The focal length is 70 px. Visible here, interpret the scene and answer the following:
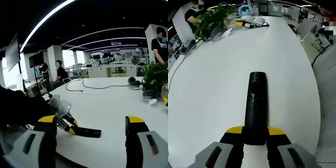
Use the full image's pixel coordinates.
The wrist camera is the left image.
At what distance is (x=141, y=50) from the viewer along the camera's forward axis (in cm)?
453.6

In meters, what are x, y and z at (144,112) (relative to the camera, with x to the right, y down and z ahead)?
(0.340, 0.165, 0.294)

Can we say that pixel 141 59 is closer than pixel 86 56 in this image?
Yes

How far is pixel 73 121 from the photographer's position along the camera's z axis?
310mm

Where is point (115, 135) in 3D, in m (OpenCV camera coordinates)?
(0.125, 0.221, 0.237)

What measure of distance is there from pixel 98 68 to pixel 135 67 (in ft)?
4.748

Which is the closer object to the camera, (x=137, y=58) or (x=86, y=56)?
(x=137, y=58)

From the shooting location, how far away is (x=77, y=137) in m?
0.271

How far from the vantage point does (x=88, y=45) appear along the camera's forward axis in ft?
18.335

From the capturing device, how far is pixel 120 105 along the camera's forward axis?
431mm

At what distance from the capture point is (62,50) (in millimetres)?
5243

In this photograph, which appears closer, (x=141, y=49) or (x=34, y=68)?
(x=34, y=68)

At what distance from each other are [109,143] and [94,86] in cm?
70.8

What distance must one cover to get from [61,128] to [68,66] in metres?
5.843

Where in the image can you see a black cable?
(85,86)

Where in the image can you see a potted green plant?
(158, 75)

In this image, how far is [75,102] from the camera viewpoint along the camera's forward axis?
1.937ft

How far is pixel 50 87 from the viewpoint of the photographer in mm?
2551

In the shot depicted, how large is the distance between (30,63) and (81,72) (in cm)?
230.5
